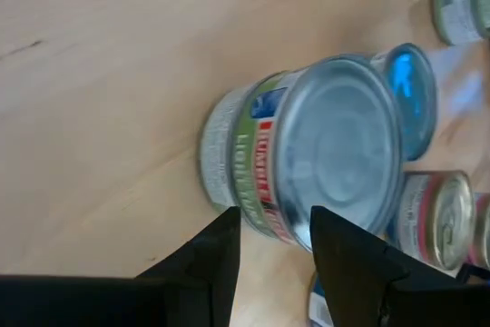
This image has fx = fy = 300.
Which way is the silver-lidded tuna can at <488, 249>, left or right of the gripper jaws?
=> For the silver-lidded tuna can at <488, 249>, it's right.
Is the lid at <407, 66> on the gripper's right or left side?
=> Looks like right.
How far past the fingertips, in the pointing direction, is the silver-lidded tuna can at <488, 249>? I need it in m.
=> I'd say 0.156 meters.
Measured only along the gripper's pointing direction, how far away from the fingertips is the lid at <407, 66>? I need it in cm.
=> 12.8 centimeters forward.
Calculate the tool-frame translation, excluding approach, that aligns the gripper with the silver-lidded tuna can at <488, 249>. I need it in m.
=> It's 0.244 meters right and 0.126 meters down.
